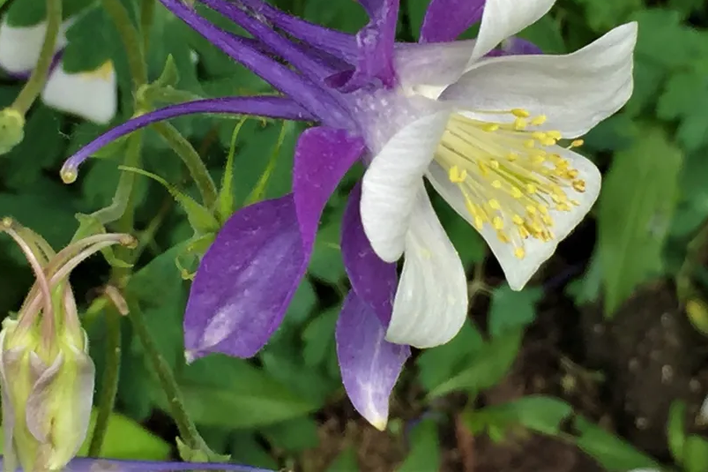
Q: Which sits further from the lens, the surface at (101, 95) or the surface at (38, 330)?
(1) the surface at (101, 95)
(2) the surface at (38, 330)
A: 1
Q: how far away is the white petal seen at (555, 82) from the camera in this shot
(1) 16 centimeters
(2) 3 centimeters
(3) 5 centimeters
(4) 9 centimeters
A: 1
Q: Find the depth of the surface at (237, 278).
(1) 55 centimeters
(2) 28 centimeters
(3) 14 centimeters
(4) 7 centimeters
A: 3
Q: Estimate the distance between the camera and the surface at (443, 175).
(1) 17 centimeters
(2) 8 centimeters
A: 1
